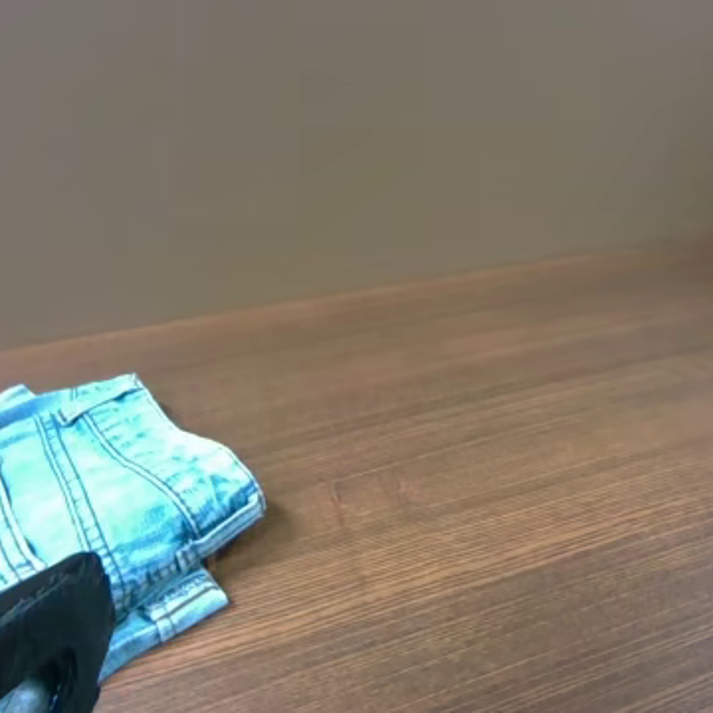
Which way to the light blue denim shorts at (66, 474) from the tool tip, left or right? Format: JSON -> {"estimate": "left"}
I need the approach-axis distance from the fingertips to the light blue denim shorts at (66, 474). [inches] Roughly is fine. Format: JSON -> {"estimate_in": 8}
